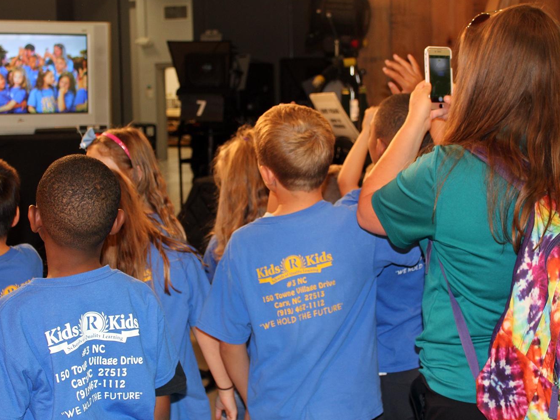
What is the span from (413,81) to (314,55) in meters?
5.47

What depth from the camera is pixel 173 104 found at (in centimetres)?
1452

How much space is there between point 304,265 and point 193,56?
5.26 meters

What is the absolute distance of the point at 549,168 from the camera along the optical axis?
1231 millimetres

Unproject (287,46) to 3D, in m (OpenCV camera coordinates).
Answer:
(0.09, -1.90, 7.60)

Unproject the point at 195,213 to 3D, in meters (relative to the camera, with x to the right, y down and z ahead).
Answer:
(-0.53, 0.02, 4.07)

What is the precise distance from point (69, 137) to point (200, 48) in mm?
3321

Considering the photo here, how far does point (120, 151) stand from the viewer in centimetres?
224

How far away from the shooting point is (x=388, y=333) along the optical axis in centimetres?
191

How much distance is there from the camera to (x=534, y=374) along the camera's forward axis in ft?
3.78

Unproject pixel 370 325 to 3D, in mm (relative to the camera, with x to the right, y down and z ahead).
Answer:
(242, 308, 1744)

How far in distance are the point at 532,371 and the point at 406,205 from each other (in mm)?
393

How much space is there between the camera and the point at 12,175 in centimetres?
206

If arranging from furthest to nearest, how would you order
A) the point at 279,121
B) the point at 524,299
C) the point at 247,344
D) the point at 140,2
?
the point at 140,2
the point at 247,344
the point at 279,121
the point at 524,299

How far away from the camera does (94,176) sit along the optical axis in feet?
4.21

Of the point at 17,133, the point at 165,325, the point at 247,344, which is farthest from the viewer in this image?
the point at 17,133

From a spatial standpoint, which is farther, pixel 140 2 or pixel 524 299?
pixel 140 2

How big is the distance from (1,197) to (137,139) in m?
0.53

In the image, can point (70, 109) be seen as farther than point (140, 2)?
No

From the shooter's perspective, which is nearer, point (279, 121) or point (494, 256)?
point (494, 256)

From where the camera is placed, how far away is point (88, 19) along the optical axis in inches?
256

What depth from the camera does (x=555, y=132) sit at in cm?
124

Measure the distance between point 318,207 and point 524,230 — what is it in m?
0.64
